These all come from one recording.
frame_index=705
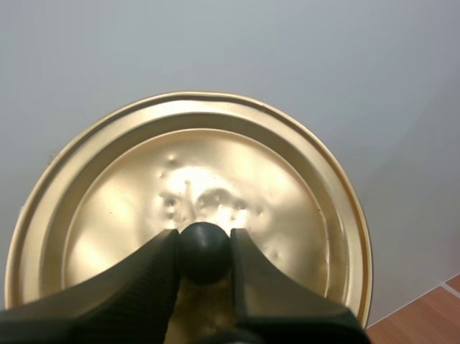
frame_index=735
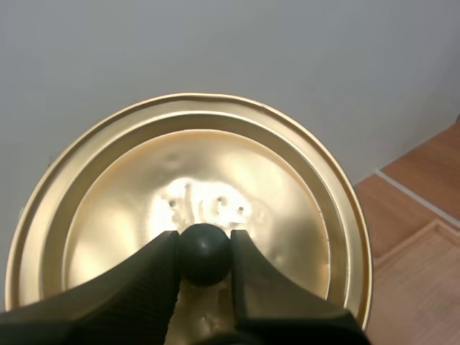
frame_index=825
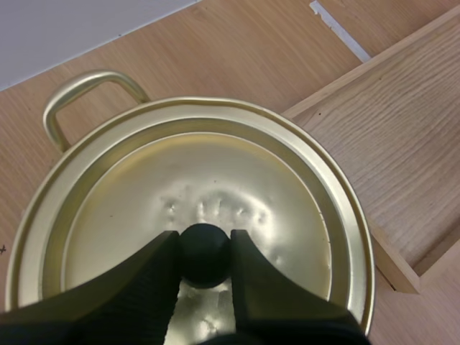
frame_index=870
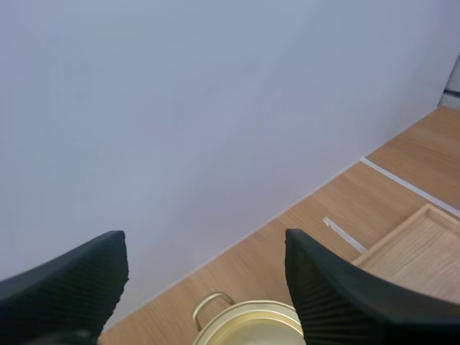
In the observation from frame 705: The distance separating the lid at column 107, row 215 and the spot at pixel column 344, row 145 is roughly thirty-three centimetres.
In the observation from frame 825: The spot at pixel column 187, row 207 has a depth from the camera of fourteen centimetres.
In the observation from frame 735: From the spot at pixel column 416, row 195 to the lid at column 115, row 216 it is fifty-seven centimetres.
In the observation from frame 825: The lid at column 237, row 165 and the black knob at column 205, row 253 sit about five centimetres from each other.
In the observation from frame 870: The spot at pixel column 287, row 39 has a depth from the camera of thirty-one centimetres.
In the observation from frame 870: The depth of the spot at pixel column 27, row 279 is seven centimetres.
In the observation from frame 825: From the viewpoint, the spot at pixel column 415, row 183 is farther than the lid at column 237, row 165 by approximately eight centimetres.
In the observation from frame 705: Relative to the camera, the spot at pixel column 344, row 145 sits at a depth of thirty-eight centimetres.
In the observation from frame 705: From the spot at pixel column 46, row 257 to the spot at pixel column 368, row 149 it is thirty-nine centimetres.
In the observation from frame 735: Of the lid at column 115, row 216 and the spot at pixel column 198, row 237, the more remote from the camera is the lid at column 115, row 216.
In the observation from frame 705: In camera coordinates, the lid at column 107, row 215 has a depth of fourteen centimetres.
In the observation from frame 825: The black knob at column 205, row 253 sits eleven centimetres from the camera.
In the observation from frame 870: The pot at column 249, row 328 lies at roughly thirty-two centimetres from the camera.
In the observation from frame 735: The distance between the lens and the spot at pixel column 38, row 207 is thirteen centimetres.
